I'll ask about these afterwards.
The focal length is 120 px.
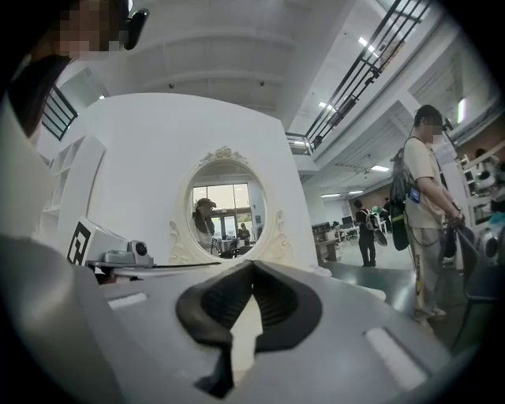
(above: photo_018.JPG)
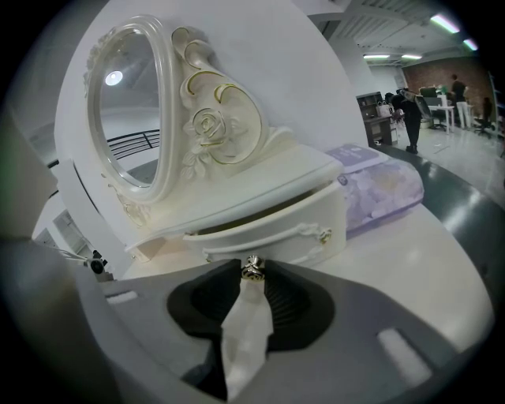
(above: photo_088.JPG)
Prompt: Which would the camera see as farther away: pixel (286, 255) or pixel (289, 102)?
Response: pixel (289, 102)

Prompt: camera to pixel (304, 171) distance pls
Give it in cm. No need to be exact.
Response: 8

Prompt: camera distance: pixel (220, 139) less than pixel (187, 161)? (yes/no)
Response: yes

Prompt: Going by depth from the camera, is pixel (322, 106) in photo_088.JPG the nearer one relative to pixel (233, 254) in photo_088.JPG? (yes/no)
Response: no

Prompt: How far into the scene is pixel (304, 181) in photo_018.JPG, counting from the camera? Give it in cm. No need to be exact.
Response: 376

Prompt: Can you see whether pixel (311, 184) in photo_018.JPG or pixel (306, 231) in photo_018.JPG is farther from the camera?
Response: pixel (311, 184) in photo_018.JPG

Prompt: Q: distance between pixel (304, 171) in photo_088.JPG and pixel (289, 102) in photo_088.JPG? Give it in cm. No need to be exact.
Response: 17

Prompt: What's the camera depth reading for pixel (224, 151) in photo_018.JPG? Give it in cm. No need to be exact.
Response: 70

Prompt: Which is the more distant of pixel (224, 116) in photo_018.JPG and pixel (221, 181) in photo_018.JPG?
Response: pixel (224, 116) in photo_018.JPG

